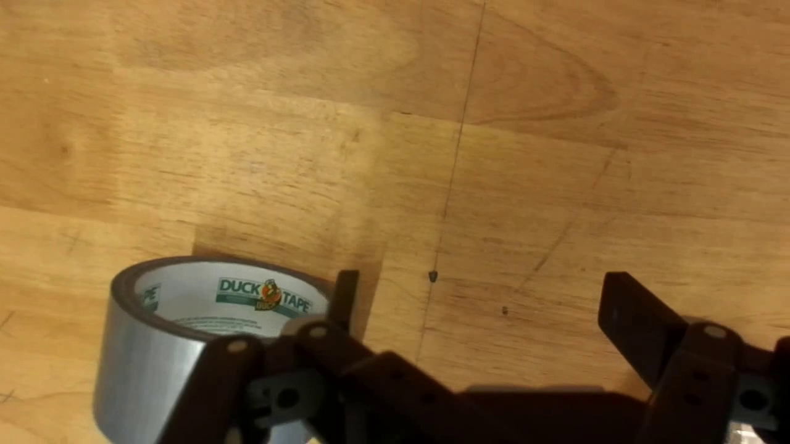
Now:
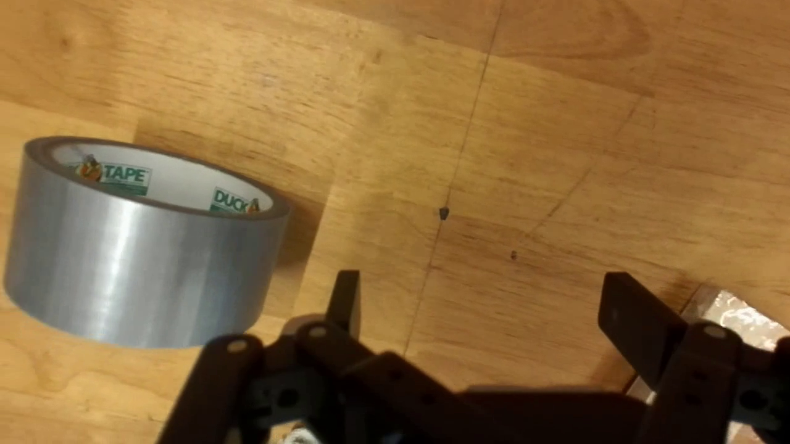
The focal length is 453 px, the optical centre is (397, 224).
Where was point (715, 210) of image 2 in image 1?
[700, 251]
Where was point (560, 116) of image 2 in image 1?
[537, 175]
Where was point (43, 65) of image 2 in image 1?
[46, 172]
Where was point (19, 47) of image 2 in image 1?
[23, 157]
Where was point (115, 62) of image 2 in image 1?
[111, 163]
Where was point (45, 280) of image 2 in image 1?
moved
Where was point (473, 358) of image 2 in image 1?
hidden
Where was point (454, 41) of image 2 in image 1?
[427, 115]
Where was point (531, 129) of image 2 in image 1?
[509, 189]
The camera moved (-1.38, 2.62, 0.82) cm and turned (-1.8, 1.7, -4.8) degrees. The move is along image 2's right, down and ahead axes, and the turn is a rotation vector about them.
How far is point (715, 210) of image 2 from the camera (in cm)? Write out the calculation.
Match in image 1: (700, 251)
Lens distortion: small
With the camera's turn undone = (700, 251) rotated by (1.8, -1.7, 4.8) degrees = (678, 261)
Shift in y = 261 - 210 = 51 px
Pixels from centre = 261 - 224 = 37 px
Depth = (focal length · move down - pixels from centre · move ahead) / shift = (453 · 2.62 - 37 · 0.82) / 51 = (1186.86 - 30.34) / 51 = 1156.52 / 51 = 22.7 cm
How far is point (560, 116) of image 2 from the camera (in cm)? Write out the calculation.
Match in image 1: (537, 175)
Lens distortion: small
With the camera's turn undone = (537, 175) rotated by (1.8, -1.7, 4.8) degrees = (527, 172)
Shift in y = 172 - 116 = 56 px
Pixels from centre = 172 - 224 = -52 px
Depth = (focal length · move down - pixels from centre · move ahead) / shift = (453 · 2.62 - (-52) · 0.82) / 56 = (1186.86 - (-42.64)) / 56 = 1229.5 / 56 = 22.0 cm
